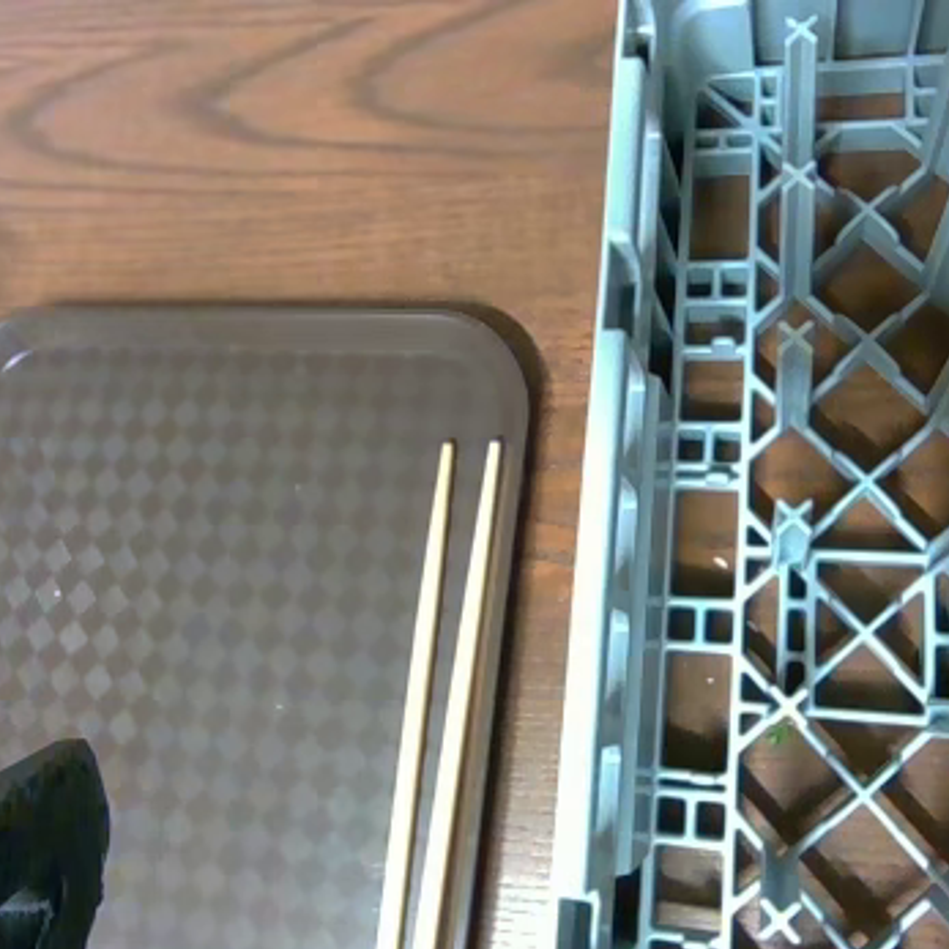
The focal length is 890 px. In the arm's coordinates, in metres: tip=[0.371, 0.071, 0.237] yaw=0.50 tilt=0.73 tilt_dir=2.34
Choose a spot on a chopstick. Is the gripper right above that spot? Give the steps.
Chopstick: pixel (406, 791)
Where the gripper would land: (722, 758)
Gap right in the picture ≈ -0.122 m
Gap up in the picture ≈ -0.014 m
Picture right, in the arm's axes = (cos(yaw), sin(yaw)) = (cos(0.50), sin(0.50)) = (0.878, 0.479)
Picture up, in the arm's axes = (-sin(yaw), cos(yaw)) = (-0.479, 0.878)
Move = gap right × picture right + gap up × picture up = -0.122 × (0.878, 0.479) + (-0.014) × (-0.479, 0.878) = (-0.100, -0.071) m
Target = tip + move = (0.371, 0.071) + (-0.100, -0.071) = (0.271, 0.000) m
Distance to move = √((-0.100)² + (-0.071)²) = 0.123 m
Lined up (within 0.02 m)? 0.123 ≥ 0.02, so no
